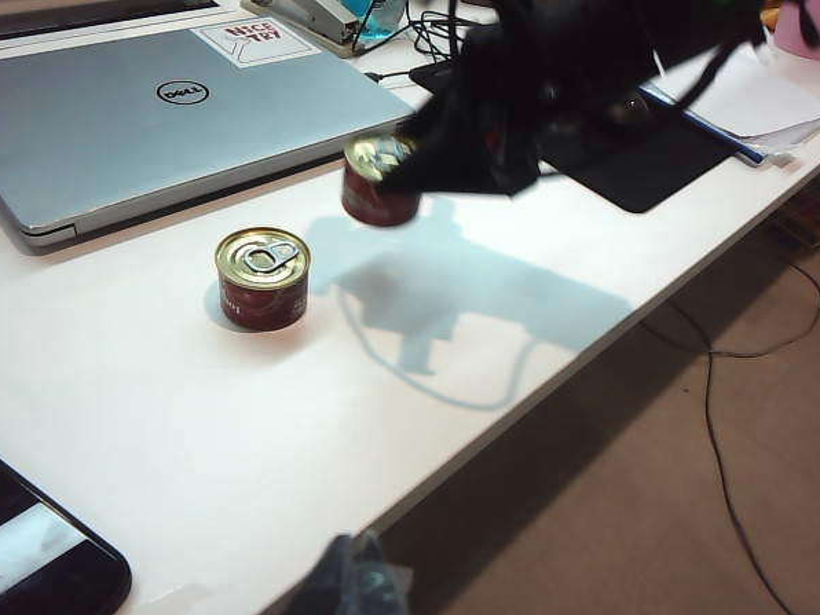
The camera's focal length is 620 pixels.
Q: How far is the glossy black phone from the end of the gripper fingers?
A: around 22 centimetres
